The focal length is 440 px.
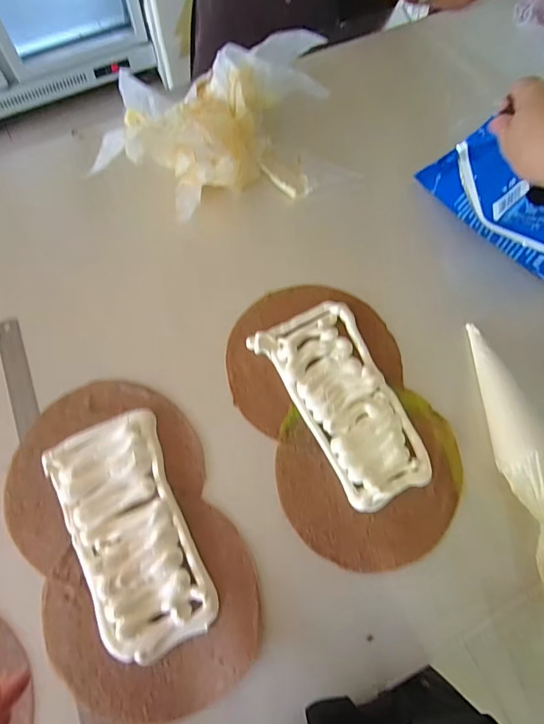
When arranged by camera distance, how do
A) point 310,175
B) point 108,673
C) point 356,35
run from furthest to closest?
point 356,35, point 310,175, point 108,673

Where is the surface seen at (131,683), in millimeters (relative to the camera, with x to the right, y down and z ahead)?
(-133, 305, 417)

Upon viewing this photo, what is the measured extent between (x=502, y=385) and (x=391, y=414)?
0.126m

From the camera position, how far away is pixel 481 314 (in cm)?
60.8

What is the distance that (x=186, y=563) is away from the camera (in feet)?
1.475

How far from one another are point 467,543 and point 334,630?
165 mm

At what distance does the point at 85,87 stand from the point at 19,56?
0.283 m

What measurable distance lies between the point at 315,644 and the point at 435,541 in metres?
0.161

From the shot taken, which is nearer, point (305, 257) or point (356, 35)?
point (305, 257)

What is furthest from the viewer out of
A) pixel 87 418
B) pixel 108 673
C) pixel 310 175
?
pixel 310 175

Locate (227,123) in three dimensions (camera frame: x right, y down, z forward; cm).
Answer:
(-5.7, -30.5, 56.2)

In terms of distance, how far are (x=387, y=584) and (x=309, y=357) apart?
25.7 cm

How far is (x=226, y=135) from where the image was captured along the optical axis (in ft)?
1.816

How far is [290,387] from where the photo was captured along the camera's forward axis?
0.517m

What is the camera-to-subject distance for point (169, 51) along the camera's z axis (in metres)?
1.682

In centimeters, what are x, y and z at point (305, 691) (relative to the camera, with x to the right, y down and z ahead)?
(3.2, 31.1, 41.6)

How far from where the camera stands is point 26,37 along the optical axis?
167.0cm

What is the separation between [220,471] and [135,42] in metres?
2.091

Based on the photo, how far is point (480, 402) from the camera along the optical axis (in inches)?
20.33

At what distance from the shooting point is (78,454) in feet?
1.580

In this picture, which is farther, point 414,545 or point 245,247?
point 245,247

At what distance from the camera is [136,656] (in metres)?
0.415
